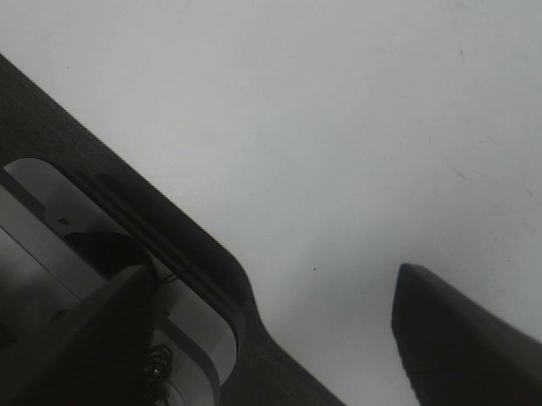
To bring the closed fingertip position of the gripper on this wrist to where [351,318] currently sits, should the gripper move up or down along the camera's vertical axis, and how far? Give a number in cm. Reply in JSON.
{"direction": "down", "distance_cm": 5.6}

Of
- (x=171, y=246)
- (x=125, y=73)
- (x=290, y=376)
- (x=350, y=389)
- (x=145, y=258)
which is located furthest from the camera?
(x=290, y=376)

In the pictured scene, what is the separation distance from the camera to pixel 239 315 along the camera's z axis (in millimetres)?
859

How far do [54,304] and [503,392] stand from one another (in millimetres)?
519

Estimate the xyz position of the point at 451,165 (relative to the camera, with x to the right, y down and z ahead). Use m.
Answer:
(0.120, -0.014, 0.283)

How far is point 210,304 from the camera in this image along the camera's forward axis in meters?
0.795

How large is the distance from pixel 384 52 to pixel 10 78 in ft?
3.548

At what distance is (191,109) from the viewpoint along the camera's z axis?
300mm

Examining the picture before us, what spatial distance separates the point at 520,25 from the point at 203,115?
22.2 cm

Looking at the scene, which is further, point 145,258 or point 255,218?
point 145,258

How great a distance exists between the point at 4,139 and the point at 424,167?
1106 millimetres

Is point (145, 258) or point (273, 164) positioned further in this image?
point (145, 258)

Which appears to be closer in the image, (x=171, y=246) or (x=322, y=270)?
(x=322, y=270)

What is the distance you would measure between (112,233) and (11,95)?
562 mm

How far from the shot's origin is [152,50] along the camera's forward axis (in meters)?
0.305

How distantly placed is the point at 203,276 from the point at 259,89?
66.1 cm

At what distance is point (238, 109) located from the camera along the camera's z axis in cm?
29.7

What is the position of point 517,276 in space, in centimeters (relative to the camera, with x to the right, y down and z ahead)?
(15.8, 5.8, 27.5)

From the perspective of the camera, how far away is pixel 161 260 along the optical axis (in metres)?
0.797

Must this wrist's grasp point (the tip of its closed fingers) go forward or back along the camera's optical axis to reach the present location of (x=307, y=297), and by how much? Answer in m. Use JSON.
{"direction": "forward", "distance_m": 0.165}

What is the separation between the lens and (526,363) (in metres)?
0.072

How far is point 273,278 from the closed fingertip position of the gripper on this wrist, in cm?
17.1

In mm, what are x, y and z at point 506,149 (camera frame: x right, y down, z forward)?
(154, -25, 281)

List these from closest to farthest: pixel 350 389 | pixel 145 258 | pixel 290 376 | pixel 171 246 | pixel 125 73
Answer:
pixel 350 389
pixel 125 73
pixel 145 258
pixel 171 246
pixel 290 376

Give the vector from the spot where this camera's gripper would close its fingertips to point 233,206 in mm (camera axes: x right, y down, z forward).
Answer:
(-26, -17, 173)

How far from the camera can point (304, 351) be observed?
0.931 feet

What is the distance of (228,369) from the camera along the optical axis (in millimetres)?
684
